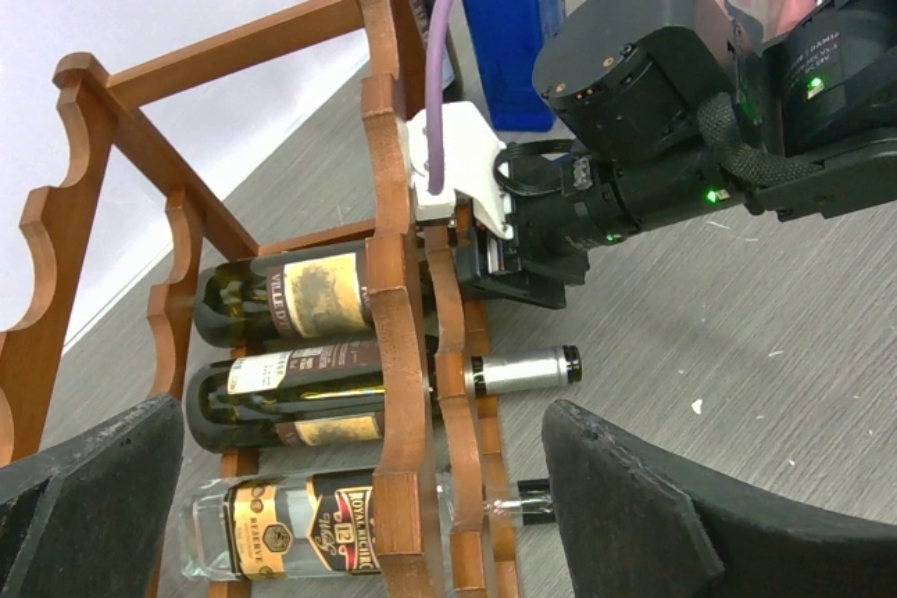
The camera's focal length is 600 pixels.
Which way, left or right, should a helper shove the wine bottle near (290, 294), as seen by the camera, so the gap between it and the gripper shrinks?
right

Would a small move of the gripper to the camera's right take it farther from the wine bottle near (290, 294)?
yes

